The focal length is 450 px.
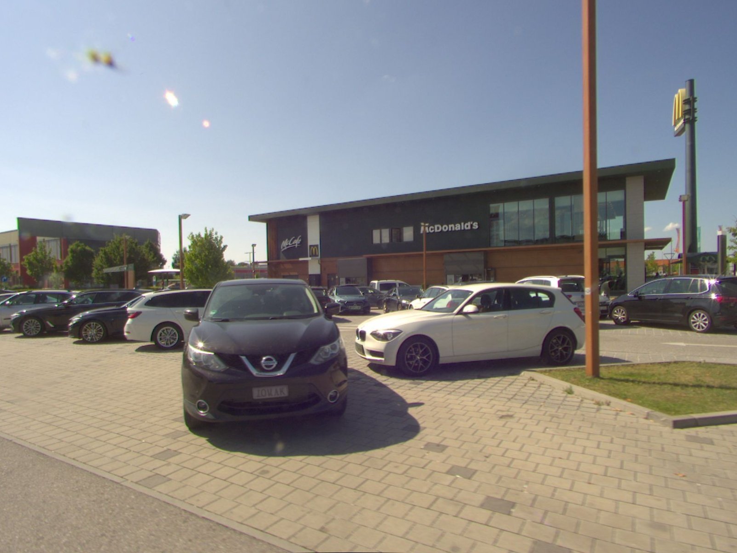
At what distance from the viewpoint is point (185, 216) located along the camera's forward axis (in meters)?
27.6

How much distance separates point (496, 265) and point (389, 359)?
1370 inches

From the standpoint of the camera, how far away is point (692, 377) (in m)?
6.93

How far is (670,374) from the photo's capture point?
23.3ft

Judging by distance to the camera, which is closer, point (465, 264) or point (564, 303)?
point (564, 303)

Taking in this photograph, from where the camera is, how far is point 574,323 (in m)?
8.22

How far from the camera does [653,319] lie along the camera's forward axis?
14.2 m

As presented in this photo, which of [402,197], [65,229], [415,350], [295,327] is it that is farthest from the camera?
[65,229]

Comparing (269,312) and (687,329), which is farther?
(687,329)

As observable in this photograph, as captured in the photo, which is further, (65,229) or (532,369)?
(65,229)

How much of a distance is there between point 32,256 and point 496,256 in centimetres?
6255

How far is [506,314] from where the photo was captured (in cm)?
786

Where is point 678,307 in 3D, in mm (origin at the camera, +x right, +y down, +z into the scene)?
(8861, 847, 13405)

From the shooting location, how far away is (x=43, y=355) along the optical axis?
33.5 ft

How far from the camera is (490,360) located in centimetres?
776

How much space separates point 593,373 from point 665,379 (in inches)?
45.0

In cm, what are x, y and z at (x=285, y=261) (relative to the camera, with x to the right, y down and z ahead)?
(-939, -166, 5053)

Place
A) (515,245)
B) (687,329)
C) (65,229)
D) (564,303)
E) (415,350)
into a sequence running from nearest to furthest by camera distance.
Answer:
(415,350) → (564,303) → (687,329) → (515,245) → (65,229)

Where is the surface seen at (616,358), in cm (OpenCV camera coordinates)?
(480, 154, 899)

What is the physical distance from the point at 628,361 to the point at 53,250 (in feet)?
249

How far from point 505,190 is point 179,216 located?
85.0 ft

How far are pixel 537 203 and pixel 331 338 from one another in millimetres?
37928

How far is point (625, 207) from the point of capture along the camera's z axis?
116 feet
